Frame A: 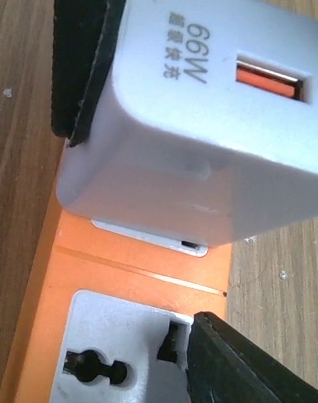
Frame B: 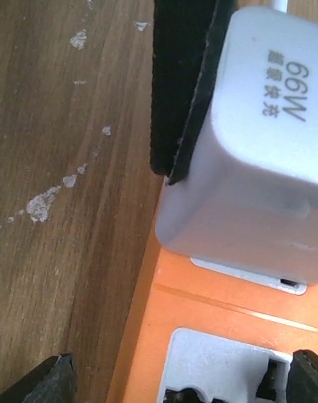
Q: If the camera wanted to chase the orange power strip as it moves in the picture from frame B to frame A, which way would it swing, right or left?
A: Left
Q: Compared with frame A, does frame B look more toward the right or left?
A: Left
